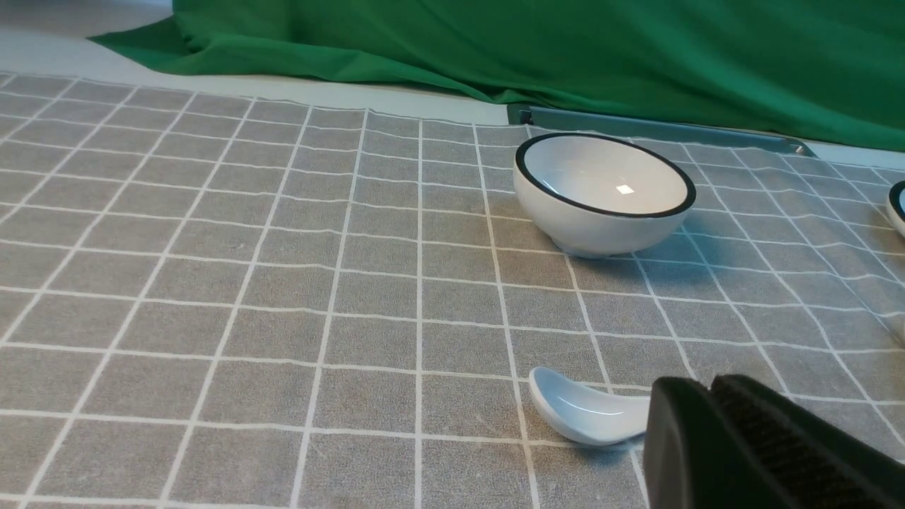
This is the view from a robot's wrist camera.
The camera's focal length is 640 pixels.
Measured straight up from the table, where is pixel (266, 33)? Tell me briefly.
Measured up from the table, pixel (266, 33) is at 1.3 inches.
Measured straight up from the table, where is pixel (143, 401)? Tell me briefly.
Measured up from the table, pixel (143, 401) is at 0.0 inches.
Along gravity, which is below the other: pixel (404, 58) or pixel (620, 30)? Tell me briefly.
Of pixel (404, 58) and pixel (620, 30), pixel (404, 58) is lower.
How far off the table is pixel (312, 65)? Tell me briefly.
Relative to the table, the height of pixel (312, 65) is 0.6 inches.
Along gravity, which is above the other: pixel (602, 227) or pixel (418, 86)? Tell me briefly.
Of pixel (602, 227) and pixel (418, 86), pixel (602, 227) is higher.
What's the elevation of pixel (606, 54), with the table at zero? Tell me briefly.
Relative to the table, the height of pixel (606, 54) is 2.1 inches.
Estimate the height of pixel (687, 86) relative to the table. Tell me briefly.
Relative to the table, the height of pixel (687, 86) is 1.4 inches.
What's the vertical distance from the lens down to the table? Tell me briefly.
The lens's height over the table is 8.8 inches.
